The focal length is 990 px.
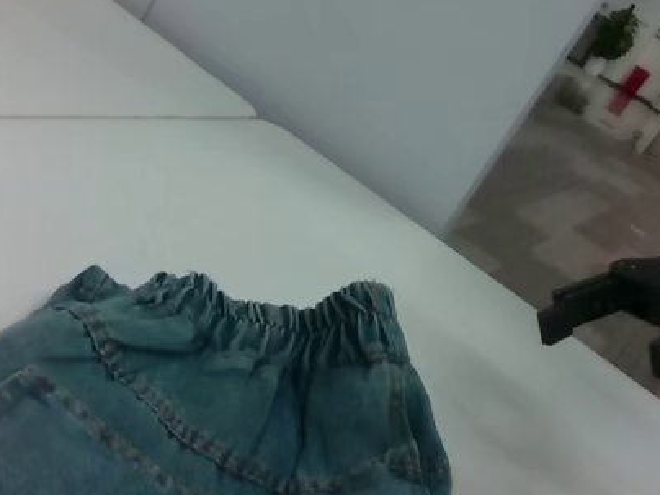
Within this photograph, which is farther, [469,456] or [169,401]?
[469,456]

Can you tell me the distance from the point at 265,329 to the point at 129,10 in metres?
0.666

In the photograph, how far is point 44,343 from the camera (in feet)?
1.193

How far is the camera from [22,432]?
330 millimetres

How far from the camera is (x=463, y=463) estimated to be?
546 millimetres

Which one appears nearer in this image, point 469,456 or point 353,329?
point 353,329

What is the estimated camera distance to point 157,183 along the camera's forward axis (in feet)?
2.169

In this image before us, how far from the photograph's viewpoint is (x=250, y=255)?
2.099ft

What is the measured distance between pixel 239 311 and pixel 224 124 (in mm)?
426

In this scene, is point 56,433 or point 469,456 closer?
point 56,433

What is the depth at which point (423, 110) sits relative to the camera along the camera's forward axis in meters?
0.904

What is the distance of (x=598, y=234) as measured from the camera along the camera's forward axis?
156.57 inches

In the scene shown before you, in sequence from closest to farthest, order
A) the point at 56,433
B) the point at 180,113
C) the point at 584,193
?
the point at 56,433 < the point at 180,113 < the point at 584,193

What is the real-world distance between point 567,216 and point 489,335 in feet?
10.922

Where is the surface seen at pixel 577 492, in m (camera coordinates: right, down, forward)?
(0.143, 0.142, 0.589)

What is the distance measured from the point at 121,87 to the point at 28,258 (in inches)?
13.27

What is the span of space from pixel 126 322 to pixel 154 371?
2.3cm

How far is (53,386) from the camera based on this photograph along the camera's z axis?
0.352 m

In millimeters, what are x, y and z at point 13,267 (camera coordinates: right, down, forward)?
(-153, 10, 476)

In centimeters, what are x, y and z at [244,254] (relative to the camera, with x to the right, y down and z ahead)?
(-5.5, 0.4, 63.6)

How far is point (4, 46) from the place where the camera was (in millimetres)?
737

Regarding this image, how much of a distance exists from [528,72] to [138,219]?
0.410 metres

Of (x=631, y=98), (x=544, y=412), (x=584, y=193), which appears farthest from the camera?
(x=631, y=98)
